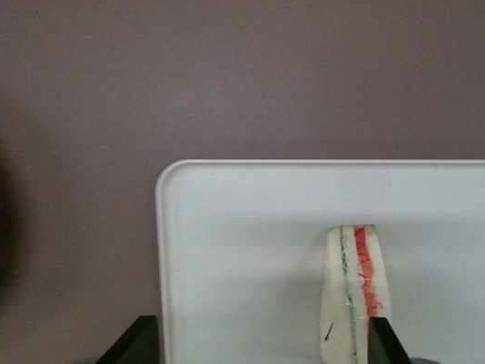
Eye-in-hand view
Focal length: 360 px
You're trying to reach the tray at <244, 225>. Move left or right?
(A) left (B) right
A
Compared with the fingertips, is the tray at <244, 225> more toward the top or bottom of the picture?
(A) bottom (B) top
B
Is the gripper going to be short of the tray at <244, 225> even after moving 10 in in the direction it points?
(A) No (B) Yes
A
